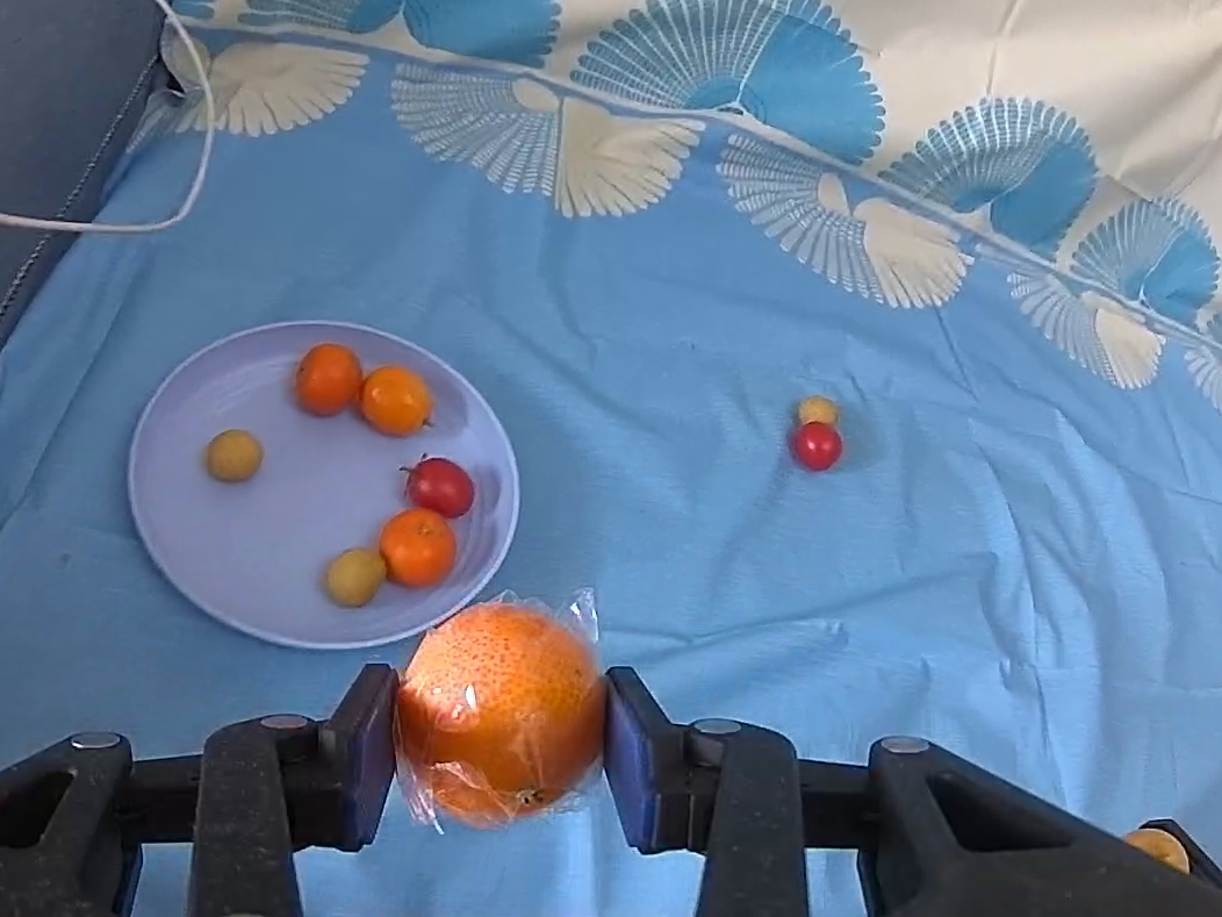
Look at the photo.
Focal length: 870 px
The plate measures 19cm across.
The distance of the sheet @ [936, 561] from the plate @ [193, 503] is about 44cm.
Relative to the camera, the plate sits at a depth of 40cm.
